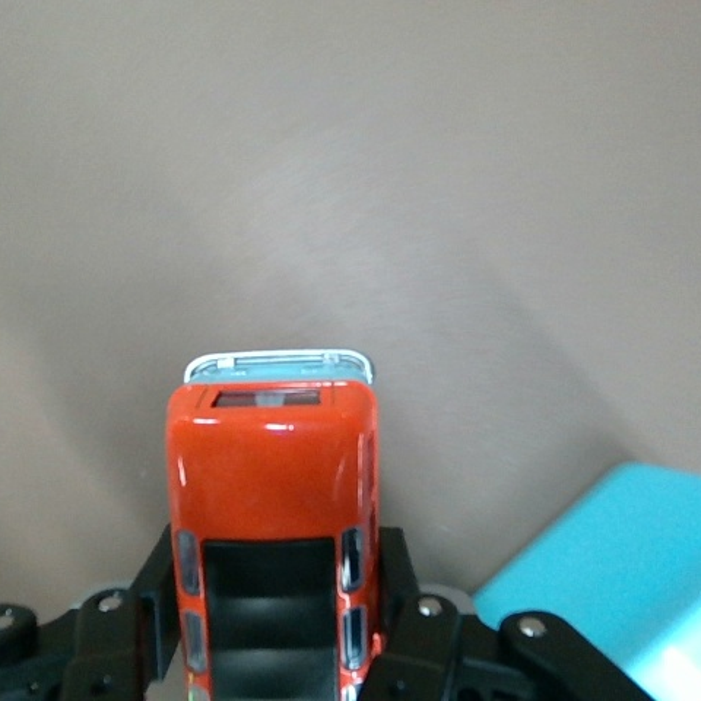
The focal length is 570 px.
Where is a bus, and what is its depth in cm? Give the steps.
Position in the image: (272, 430)
Opposite edges: (171, 527), (377, 524)
Size in pixels = sqrt((377 - 171)^2 + (527 - 524)^2) = 206 px
Real size ≈ 4.3 cm
Depth = focal length * real size / size in pixels = 570 * 4.3 / 206 = 11.9 cm
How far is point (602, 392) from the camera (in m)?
0.242
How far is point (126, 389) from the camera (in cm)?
24.1
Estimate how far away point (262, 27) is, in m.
0.240
